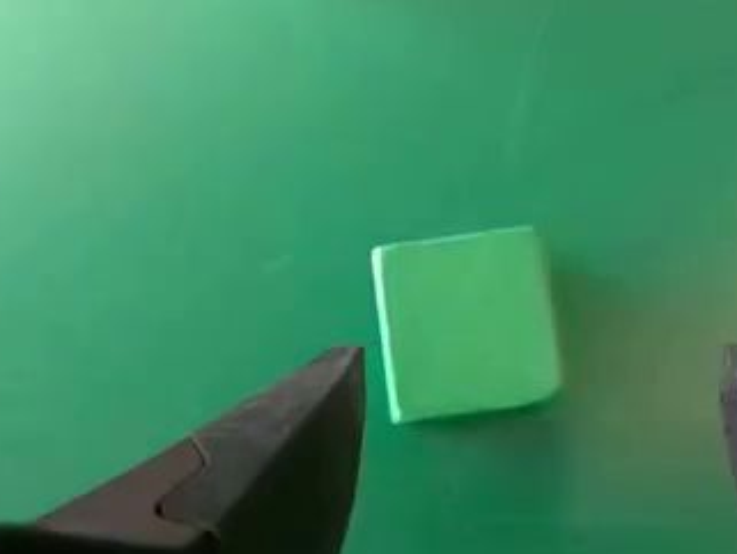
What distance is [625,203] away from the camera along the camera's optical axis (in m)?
0.15

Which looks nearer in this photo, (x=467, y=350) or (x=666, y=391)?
(x=467, y=350)

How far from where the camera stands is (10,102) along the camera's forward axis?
0.563 ft

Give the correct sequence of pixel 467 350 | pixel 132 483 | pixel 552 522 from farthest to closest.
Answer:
pixel 552 522, pixel 467 350, pixel 132 483

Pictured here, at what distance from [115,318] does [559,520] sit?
0.321 feet

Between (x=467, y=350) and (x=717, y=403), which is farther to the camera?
(x=717, y=403)

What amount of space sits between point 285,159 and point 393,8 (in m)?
0.04

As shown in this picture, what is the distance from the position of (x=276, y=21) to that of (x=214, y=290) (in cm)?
6.1

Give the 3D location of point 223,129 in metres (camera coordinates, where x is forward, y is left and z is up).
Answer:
(0.165, 0.030, 0.032)

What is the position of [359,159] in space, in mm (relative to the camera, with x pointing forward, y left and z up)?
(161, 1, 25)

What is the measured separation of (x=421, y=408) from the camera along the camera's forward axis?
0.12m

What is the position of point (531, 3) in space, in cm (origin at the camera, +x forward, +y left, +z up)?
(16.3, -3.7, 6.2)

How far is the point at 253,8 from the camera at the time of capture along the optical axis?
0.17 meters

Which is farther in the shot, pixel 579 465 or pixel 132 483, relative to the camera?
pixel 579 465

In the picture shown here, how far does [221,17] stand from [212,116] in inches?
0.92

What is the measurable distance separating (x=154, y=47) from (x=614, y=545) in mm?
143

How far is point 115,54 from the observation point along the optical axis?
0.17m

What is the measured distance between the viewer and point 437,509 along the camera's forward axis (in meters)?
0.15

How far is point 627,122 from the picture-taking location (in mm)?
156

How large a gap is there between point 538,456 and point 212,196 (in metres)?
0.09

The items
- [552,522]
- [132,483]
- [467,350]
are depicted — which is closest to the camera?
[132,483]

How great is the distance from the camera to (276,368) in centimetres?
15.5

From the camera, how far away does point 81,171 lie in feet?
0.55
